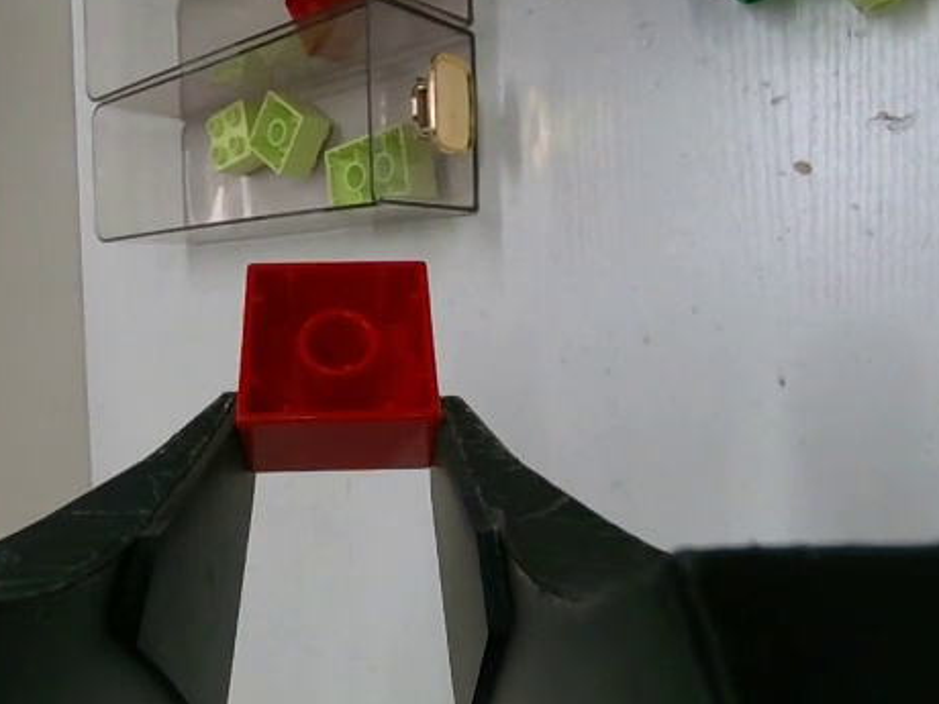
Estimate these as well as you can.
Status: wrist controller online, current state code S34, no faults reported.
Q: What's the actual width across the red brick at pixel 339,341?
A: 3.1 centimetres
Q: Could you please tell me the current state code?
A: S34
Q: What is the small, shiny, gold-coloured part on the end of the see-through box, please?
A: A handle or latch
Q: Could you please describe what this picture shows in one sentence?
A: A dark gripper holds a red toy brick above a white surface, near clear containers with light green bricks and something red inside.
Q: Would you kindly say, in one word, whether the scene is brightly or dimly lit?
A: Brightly
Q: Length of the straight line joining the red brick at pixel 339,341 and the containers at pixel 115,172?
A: 37.1 centimetres
